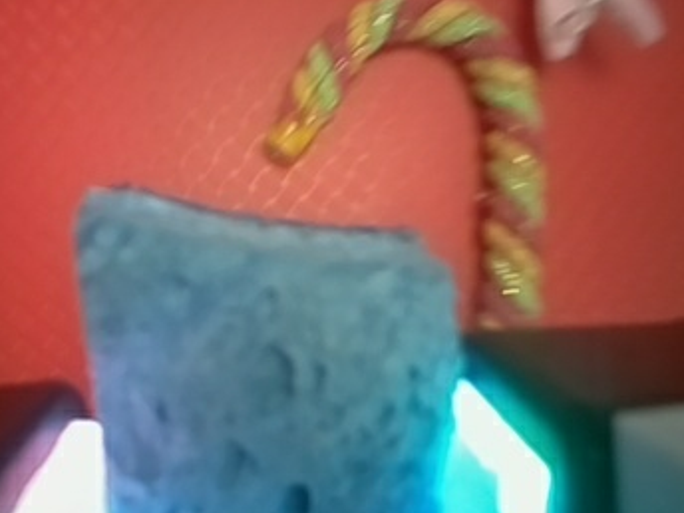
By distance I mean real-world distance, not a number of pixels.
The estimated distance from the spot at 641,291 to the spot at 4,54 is 24.6cm.
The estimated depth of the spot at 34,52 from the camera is 21.7cm.
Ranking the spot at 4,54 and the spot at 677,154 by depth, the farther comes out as the spot at 677,154.
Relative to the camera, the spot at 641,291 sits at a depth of 25.0cm.
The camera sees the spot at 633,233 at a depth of 24.9cm.
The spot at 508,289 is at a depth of 22.6cm.
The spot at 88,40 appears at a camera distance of 22.0cm.
